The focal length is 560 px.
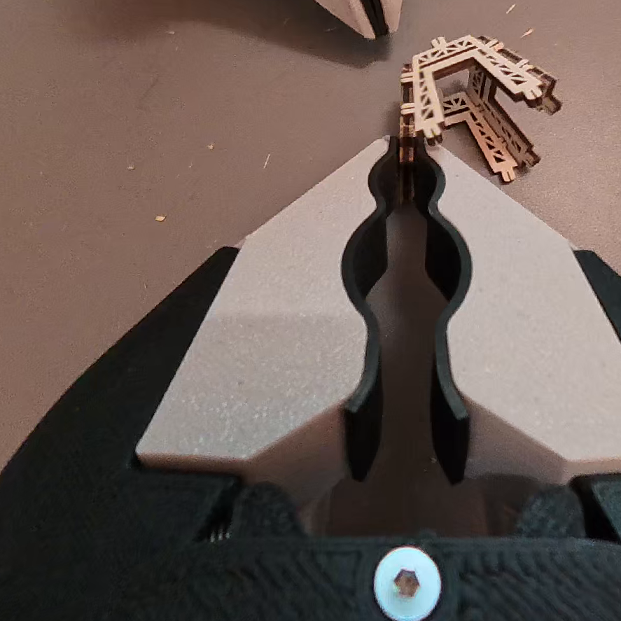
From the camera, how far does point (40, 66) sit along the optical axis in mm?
176

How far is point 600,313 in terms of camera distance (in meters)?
0.078

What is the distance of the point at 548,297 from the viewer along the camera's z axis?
0.082 metres

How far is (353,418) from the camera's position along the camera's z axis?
0.245ft

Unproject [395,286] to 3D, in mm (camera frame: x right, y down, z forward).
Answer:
(24, -7, 152)

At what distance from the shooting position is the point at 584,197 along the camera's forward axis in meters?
0.139

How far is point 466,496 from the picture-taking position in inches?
5.85

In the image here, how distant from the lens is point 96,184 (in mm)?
172

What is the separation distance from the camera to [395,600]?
0.059 m

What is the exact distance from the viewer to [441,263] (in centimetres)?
10.3

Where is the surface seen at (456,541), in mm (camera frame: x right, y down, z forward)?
(14, 21, 57)

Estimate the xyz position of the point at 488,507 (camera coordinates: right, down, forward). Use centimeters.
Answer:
(4.5, 4.7, 14.6)
